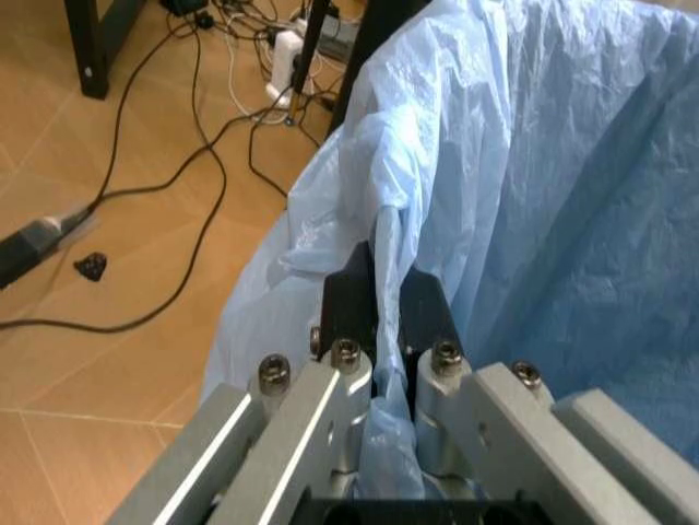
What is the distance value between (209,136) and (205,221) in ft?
0.833

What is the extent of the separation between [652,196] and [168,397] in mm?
698

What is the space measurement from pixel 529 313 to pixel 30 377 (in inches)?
29.68

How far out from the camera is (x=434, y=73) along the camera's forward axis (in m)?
0.129

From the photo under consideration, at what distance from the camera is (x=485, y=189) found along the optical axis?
163mm

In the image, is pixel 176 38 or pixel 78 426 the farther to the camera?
pixel 176 38

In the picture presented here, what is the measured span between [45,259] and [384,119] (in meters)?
0.836

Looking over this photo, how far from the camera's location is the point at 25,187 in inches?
29.86

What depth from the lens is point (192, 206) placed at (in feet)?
2.860

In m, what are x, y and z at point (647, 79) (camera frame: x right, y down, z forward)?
(0.130, -0.061, 0.153)

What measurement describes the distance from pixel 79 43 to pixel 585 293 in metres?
1.118

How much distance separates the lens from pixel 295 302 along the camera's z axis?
14.0cm

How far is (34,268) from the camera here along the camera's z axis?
26.69 inches

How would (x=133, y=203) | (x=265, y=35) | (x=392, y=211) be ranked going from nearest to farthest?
(x=392, y=211) → (x=133, y=203) → (x=265, y=35)

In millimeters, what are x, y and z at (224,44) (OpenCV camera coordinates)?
(-450, -602, 1276)

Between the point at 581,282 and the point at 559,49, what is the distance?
0.313ft

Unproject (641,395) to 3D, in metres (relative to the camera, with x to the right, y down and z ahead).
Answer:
(0.160, 0.053, 0.192)

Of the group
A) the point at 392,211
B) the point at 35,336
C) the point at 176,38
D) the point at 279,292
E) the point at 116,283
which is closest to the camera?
the point at 392,211

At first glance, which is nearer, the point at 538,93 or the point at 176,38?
the point at 538,93

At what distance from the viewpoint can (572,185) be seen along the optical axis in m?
0.176

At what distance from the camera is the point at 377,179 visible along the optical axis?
111 mm

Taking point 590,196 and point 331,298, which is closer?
point 331,298

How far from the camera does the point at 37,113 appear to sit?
0.868 m
